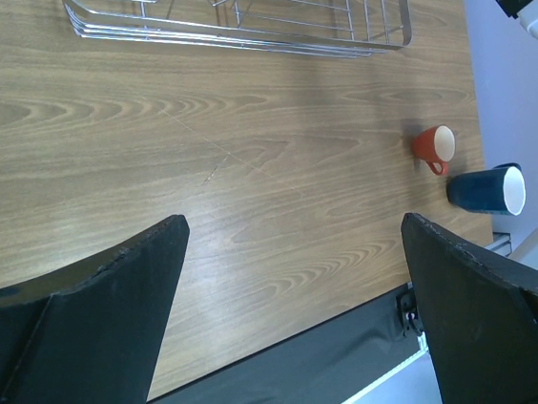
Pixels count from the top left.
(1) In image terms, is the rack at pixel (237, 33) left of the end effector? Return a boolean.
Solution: True
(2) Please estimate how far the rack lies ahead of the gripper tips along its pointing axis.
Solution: 347 mm.
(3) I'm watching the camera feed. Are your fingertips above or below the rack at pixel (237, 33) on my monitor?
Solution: Below.
